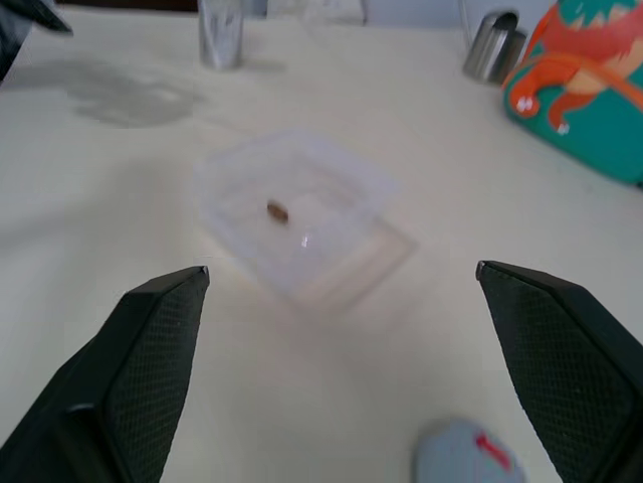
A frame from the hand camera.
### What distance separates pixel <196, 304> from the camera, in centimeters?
9.5 cm

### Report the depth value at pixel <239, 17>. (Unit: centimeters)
48.2 cm

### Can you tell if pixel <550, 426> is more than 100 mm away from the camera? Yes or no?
No

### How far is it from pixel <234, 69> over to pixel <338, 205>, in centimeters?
30.9 cm

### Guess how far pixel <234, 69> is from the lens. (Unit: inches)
20.9 in

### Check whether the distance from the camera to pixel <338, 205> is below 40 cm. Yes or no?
Yes

